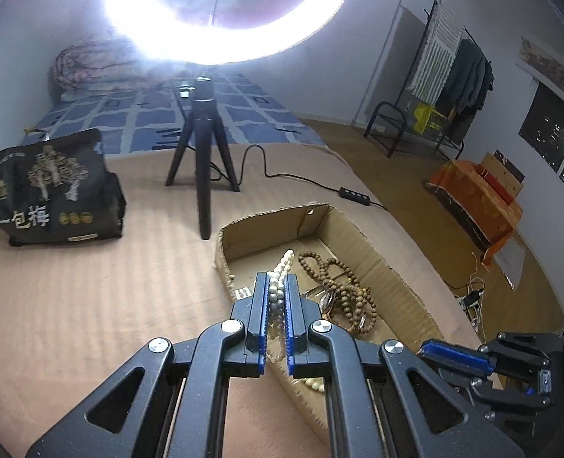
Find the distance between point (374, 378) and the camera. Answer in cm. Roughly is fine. 6
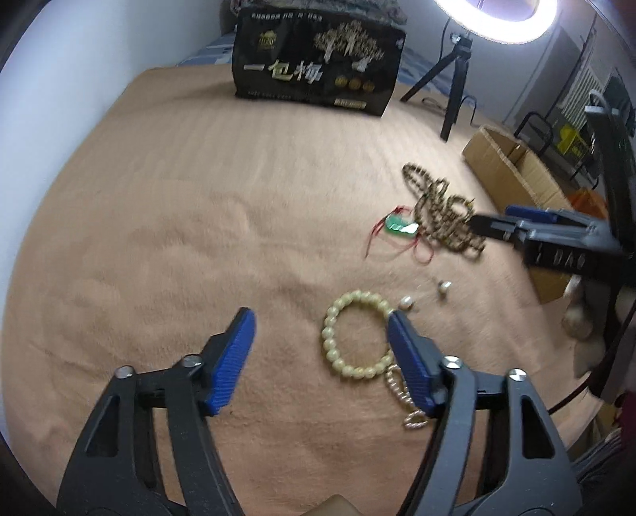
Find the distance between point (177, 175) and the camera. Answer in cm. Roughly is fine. 21
